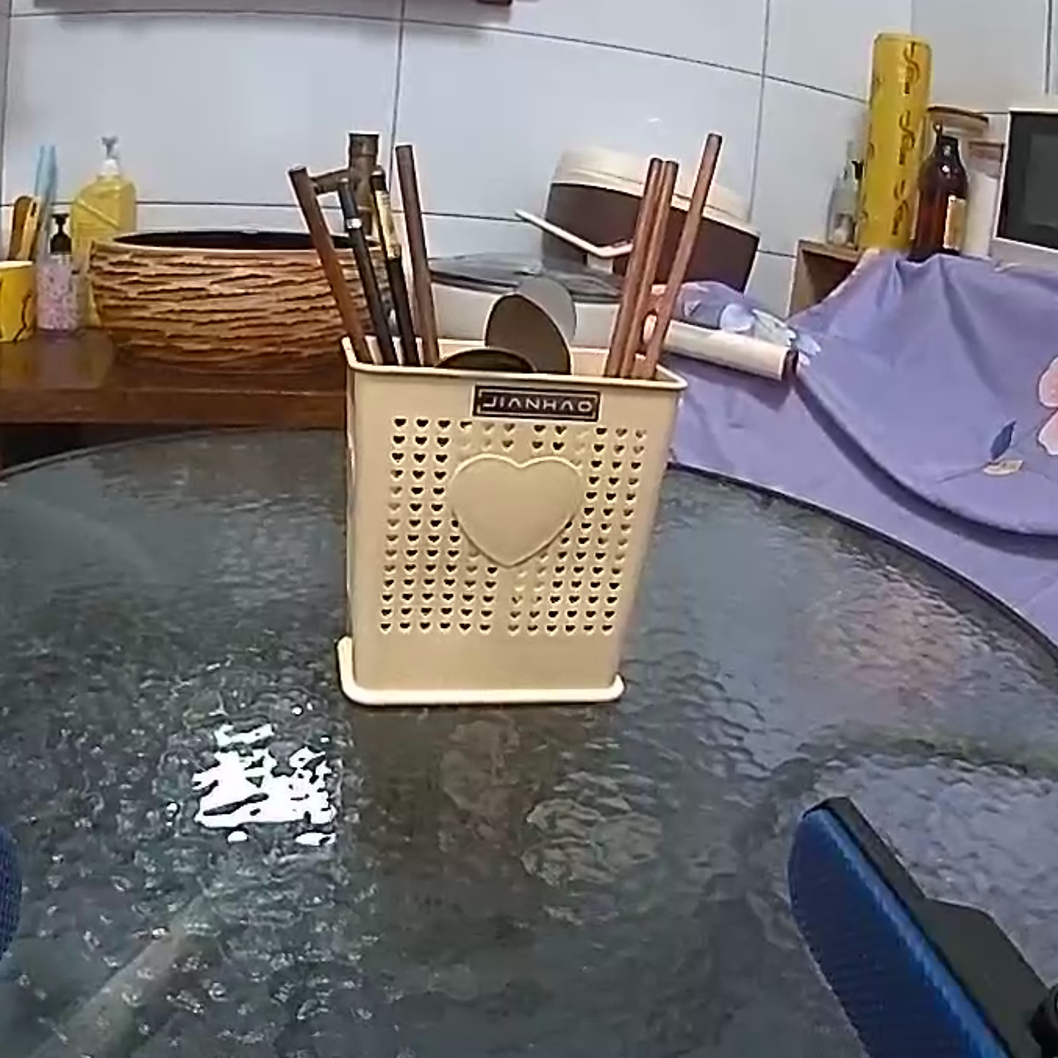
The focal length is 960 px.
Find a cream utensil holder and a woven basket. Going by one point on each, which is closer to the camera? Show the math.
Cream utensil holder: pixel (500, 497), depth ≈ 40.0 cm
Woven basket: pixel (188, 300), depth ≈ 99.4 cm
Depths: 40.0 < 99.4
Answer: cream utensil holder
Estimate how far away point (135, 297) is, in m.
1.016
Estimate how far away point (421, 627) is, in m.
0.424
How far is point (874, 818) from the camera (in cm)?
36.4
